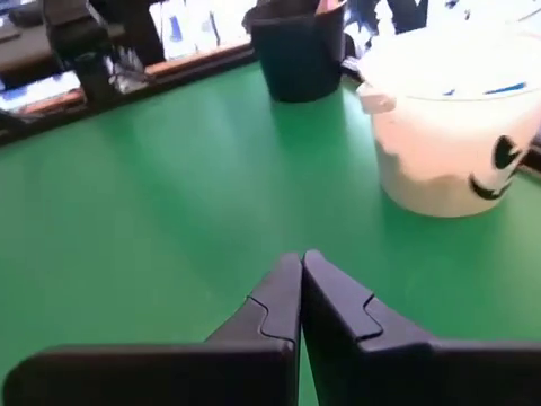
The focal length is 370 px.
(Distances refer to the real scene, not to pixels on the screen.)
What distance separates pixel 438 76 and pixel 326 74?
0.621 feet

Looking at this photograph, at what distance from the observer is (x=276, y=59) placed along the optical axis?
1.627ft

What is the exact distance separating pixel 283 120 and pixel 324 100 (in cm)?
7.0

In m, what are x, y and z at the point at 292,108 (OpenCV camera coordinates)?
(0.031, -0.133, 0.519)

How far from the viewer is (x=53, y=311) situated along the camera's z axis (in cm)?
29.9

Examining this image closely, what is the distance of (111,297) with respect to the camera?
302 millimetres

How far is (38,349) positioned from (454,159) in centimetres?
34.3

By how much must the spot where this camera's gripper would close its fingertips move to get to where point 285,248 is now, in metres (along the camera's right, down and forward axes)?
(0.003, 0.020, 0.203)

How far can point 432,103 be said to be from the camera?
24.6 centimetres

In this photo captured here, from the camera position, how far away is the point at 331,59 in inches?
19.84

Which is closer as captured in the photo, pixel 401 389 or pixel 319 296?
pixel 401 389

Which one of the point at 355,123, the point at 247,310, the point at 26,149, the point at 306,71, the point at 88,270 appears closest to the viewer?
the point at 247,310

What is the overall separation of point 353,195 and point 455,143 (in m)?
0.111

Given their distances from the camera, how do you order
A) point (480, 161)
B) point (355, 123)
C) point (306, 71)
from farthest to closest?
point (306, 71) → point (355, 123) → point (480, 161)

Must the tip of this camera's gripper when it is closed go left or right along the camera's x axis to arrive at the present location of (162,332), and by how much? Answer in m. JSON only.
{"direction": "left", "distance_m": 0.089}

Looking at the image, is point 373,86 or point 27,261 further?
point 27,261

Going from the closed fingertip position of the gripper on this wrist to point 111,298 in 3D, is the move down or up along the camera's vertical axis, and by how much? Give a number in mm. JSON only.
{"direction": "down", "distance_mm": 60}

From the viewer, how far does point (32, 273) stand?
13.38 inches

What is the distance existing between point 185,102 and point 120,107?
0.422 ft

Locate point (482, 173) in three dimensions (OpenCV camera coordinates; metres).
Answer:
(0.162, -0.023, 0.279)

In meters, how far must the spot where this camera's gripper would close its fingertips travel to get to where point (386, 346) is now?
0.054

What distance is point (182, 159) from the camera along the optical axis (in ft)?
1.503

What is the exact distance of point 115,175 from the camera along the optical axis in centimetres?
45.5

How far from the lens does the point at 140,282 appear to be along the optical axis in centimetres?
30.9

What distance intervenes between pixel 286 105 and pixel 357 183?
0.216 m

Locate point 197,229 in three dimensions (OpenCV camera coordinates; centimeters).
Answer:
(-7.0, 2.5, 35.1)
